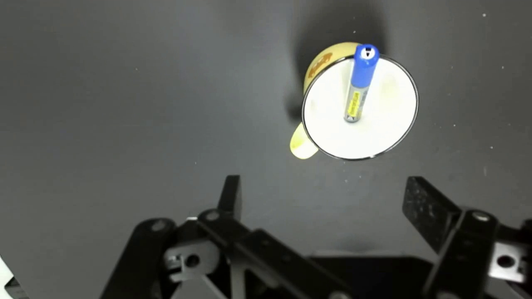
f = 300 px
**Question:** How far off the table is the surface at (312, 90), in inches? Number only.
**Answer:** 3.5

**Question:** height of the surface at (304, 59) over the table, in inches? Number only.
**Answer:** 0.0

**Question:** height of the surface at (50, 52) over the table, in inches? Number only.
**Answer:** 0.0

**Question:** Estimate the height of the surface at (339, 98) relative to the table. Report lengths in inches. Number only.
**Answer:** 3.4

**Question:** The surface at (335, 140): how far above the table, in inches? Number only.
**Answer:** 3.6

